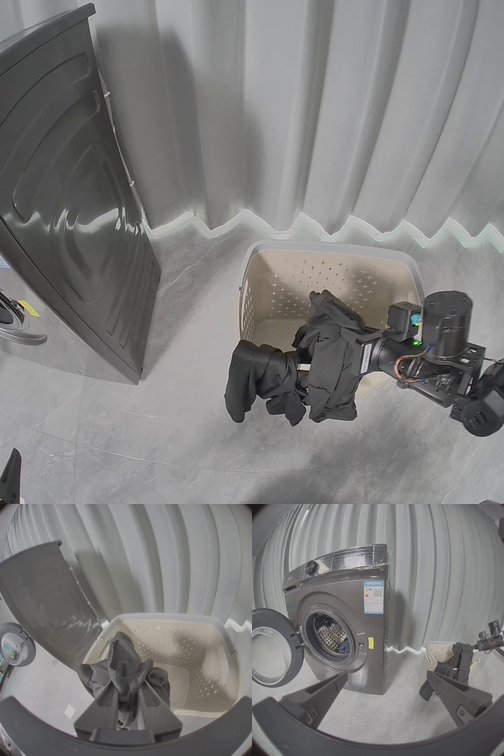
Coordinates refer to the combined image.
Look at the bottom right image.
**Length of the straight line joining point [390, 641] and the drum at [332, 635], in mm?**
626 mm

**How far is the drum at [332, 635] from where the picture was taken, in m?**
Maybe 0.723 m.

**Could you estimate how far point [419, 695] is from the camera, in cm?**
Roughly 50.2 cm.

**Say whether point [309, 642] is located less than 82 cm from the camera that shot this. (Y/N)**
Y

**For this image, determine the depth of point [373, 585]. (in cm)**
The depth is 25.4 cm.

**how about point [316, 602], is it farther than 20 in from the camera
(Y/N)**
N

